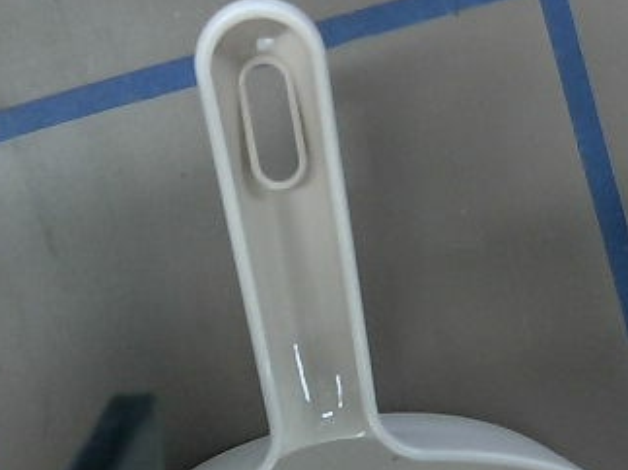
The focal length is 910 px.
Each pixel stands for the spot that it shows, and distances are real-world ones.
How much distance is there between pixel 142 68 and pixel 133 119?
1.7 cm

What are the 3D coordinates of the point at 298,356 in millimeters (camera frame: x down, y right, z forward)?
(42, -5, 320)

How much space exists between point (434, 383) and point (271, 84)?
0.12 metres

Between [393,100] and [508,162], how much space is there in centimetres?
4.6

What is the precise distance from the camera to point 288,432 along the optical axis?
1.058 ft

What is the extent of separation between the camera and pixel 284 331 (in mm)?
319

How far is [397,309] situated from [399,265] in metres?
0.02

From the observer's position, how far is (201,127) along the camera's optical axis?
0.31m

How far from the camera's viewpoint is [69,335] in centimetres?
31.7

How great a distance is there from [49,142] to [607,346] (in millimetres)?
207

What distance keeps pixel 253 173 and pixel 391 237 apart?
0.173ft

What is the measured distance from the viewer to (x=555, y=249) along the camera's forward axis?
12.52 inches

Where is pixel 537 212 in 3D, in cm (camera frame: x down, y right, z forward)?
(-0.8, 7.9, 31.6)

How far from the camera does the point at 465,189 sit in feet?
1.03

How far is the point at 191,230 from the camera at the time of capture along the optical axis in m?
0.31

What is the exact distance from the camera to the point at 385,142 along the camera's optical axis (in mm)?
313

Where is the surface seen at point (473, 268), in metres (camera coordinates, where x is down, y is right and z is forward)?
(0.012, 0.056, 0.318)

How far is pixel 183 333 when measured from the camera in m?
0.32
